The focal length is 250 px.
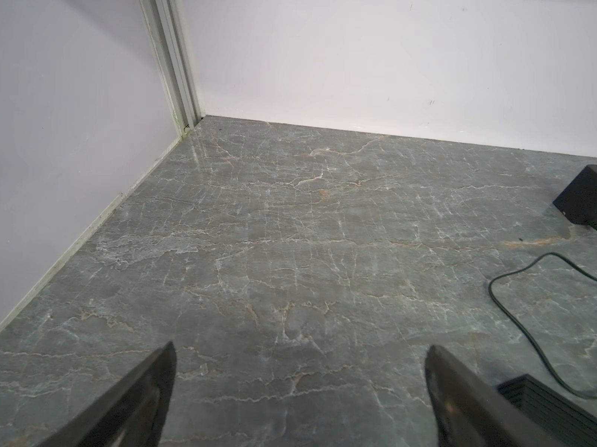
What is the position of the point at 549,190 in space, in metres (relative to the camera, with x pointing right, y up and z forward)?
(0.307, 0.038, 0.313)

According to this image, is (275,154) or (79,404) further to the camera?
(275,154)

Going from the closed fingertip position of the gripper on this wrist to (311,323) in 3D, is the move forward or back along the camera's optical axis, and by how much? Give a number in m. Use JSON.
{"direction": "forward", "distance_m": 0.099}

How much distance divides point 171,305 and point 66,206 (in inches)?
7.18

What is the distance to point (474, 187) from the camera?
31.0cm

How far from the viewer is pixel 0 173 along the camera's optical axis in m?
0.210

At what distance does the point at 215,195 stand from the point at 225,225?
50mm

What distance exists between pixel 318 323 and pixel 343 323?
0.062ft

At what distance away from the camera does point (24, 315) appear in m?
0.191

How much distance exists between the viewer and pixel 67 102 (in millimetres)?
256

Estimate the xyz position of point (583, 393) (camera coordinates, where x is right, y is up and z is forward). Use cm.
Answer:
(18.7, -10.5, 17.0)

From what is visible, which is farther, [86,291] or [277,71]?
[277,71]

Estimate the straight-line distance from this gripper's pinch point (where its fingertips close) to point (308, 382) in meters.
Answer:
0.089

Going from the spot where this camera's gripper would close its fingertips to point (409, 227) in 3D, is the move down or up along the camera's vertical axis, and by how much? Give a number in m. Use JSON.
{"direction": "up", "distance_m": 0.046}

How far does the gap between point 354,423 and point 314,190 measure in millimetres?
210

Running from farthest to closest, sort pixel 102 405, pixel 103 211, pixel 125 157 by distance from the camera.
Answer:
pixel 125 157
pixel 103 211
pixel 102 405

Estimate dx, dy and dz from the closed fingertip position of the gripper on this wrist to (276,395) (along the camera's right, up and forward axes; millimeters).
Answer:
(-12, -54, 68)

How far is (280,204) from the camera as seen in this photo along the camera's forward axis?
28.2 cm

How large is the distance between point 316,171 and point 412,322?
0.197 m

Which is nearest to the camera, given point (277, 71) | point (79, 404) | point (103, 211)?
point (79, 404)

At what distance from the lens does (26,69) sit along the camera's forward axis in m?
0.219

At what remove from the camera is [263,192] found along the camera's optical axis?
11.64 inches

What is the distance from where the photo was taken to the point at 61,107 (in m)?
0.250

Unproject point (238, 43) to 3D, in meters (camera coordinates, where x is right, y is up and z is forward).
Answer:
(-0.089, 0.250, 0.367)

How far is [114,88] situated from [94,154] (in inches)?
3.29

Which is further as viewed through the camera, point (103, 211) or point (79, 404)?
point (103, 211)

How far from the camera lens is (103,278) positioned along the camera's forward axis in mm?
214
